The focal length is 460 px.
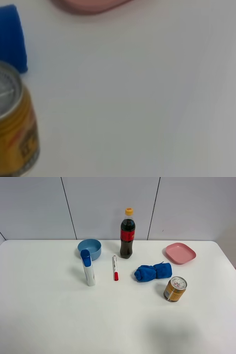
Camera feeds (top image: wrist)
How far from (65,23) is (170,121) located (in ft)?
0.56

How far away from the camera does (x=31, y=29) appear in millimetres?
521

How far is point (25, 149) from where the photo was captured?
381 mm

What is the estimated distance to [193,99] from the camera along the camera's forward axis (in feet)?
1.53

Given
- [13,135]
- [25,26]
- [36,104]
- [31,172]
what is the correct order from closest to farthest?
[13,135] → [31,172] → [36,104] → [25,26]

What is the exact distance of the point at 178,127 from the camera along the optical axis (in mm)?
444

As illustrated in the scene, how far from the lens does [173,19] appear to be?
0.54m

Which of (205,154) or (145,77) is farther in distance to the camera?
(145,77)

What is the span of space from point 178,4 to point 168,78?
0.372 ft

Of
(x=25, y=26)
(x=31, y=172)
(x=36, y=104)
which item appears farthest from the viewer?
(x=25, y=26)

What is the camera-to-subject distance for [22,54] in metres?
0.46

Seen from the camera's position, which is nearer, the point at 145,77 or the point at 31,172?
the point at 31,172

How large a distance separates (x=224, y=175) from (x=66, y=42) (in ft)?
0.72

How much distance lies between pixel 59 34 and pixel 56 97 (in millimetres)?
89

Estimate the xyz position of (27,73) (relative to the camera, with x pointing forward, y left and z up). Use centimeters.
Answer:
(47.9, 9.3, 1.5)

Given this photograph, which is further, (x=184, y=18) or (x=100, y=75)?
(x=184, y=18)

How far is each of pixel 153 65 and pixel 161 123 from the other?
0.07 meters

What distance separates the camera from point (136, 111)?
0.45m

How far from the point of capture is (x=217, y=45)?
51.2cm

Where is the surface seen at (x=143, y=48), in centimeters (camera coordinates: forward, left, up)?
(50.7, -2.7, 4.3)

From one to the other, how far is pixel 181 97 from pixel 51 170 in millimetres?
149

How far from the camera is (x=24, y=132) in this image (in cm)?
36.7

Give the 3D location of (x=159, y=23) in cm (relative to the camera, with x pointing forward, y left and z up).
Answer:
(53.2, -4.7, 7.2)
